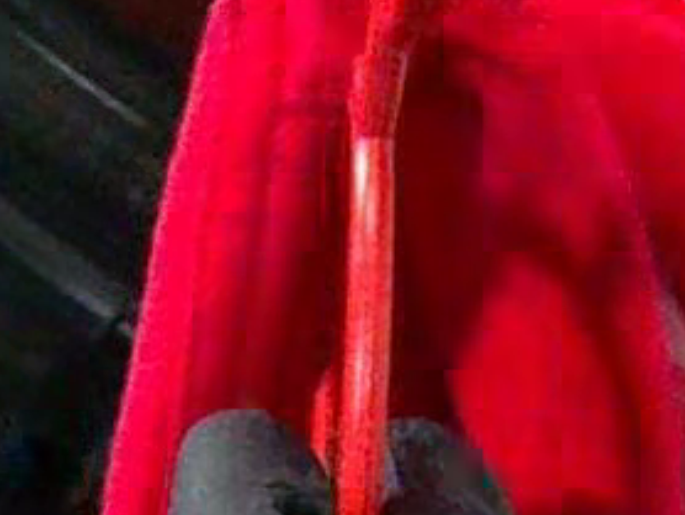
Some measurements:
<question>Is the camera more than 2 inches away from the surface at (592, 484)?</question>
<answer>yes</answer>
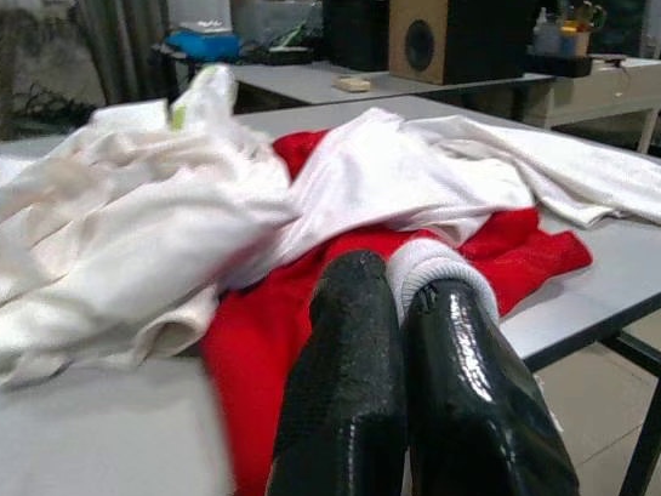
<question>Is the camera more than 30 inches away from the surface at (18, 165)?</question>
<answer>no</answer>
